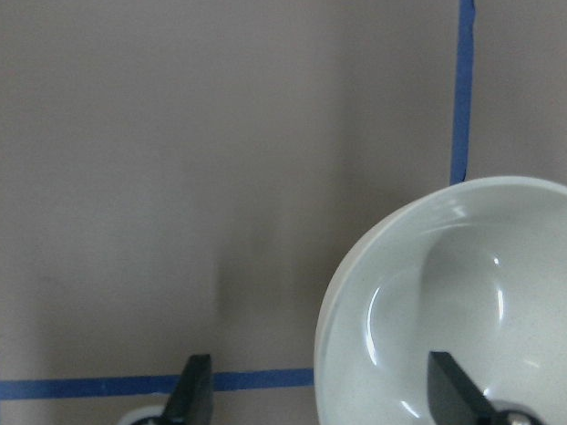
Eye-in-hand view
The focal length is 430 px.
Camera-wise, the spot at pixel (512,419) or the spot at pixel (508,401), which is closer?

The spot at pixel (512,419)

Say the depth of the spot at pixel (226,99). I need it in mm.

211mm

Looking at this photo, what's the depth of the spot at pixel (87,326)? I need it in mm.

214mm

